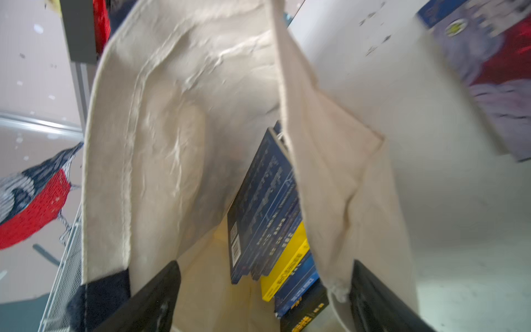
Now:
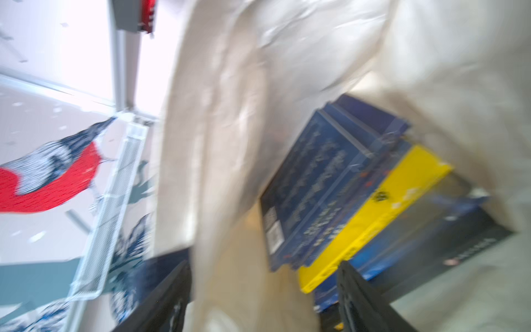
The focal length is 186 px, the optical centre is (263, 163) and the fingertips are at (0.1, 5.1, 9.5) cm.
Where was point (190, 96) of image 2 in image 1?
[113, 142]
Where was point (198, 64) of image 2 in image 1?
[116, 117]
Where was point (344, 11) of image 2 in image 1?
[251, 59]
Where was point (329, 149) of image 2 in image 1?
[273, 165]
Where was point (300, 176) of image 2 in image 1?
[254, 191]
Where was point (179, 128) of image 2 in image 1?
[105, 169]
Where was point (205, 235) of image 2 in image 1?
[143, 258]
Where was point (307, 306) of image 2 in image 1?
[269, 313]
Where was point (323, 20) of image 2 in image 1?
[236, 66]
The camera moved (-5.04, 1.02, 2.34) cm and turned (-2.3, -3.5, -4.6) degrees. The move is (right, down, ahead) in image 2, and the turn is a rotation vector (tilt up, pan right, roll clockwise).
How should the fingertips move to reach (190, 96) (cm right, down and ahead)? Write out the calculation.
Match in image 1: (113, 142)
Lens distortion: small
Without the rotation = (113, 142) rotated by (2.3, 3.5, 4.6) degrees = (132, 124)
Shift in x = 132 − 190 = -58 px
Pixels from centre = 132 − 263 = -131 px
Depth = (focal length × move right − pixels from centre × move ahead) / shift = (186 × (-5.04) − (-131) × 2.34) / (-58) = (-937.44 − (-306.54)) / (-58) = -630.9 / (-58) = 10.9 cm
Right of the camera ≈ -4.3 cm
Down from the camera ≈ -3.7 cm
Offset = (right, down, depth) − fingertips = (-4.3, -3.7, 10.9) − (0.1, 5.1, 9.5) = (-4.4, -8.8, 1.4) cm
Between the fingers? no
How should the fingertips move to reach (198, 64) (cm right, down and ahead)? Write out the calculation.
Match in image 1: (116, 117)
Lens distortion: small
Without the rotation = (116, 117) rotated by (2.3, 3.5, 4.6) degrees = (136, 100)
Shift in x = 136 − 198 = -62 px
Pixels from centre = 136 − 263 = -127 px
Depth = (focal length × move right − pixels from centre × move ahead) / shift = (186 × (-5.04) − (-127) × 2.34) / (-62) = (-937.44 − (-297.18)) / (-62) = -640.26 / (-62) = 10.3 cm
Right of the camera ≈ -3.6 cm
Down from the camera ≈ -5.1 cm
Offset = (right, down, depth) − fingertips = (-3.6, -5.1, 10.3) − (0.1, 5.1, 9.5) = (-3.7, -10.2, 0.8) cm
Between the fingers? no
